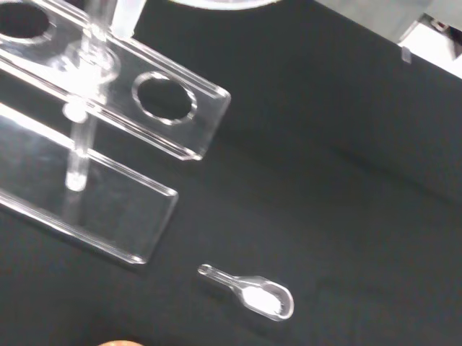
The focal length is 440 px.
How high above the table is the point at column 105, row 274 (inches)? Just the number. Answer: 0.0
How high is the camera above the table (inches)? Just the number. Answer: 17.1
